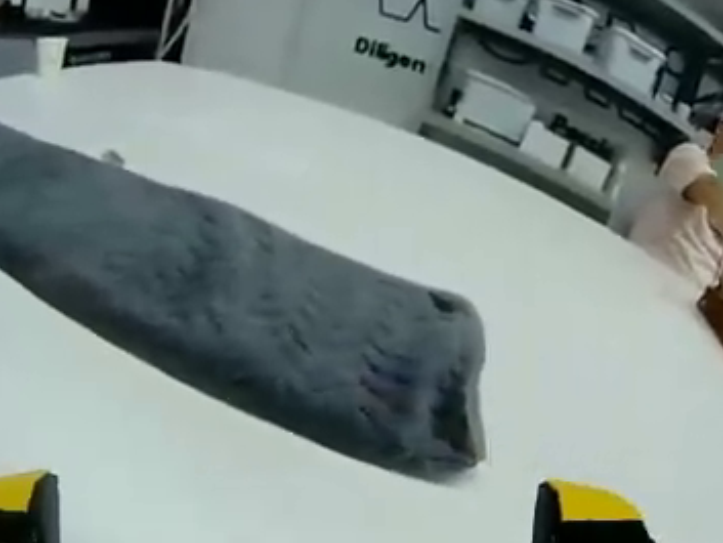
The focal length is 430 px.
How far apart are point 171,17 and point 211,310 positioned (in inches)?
113.61

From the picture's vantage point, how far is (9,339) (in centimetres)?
17.3

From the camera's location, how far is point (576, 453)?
0.255m

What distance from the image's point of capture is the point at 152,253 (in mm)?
267

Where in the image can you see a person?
[691,220]

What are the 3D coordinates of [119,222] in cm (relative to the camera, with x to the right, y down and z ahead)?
(-17.7, -3.8, 28.4)

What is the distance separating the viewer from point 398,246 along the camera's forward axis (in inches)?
16.87

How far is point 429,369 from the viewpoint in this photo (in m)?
0.253

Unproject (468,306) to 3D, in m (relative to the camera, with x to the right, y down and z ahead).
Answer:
(0.080, 0.025, 0.318)

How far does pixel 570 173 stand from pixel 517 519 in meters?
2.291

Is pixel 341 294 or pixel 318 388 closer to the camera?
pixel 318 388

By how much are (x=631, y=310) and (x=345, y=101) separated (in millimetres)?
2437

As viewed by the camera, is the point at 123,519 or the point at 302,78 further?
the point at 302,78

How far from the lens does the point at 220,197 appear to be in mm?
395

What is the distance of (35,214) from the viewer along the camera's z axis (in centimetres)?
25.5

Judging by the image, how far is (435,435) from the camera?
0.699 ft

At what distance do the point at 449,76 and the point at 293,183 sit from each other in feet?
7.594

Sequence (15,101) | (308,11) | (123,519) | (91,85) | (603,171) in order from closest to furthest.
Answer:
(123,519)
(15,101)
(91,85)
(603,171)
(308,11)
